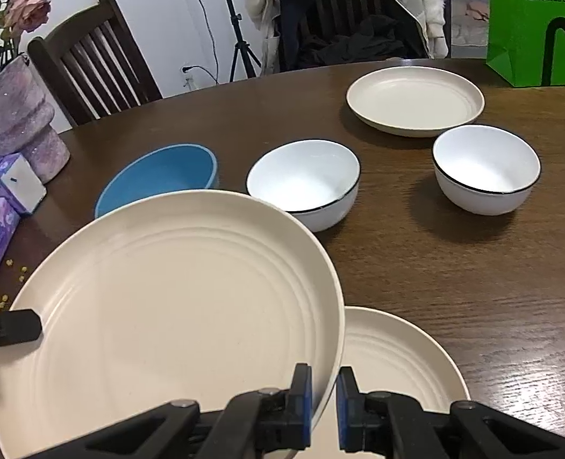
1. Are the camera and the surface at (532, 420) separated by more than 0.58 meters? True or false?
false
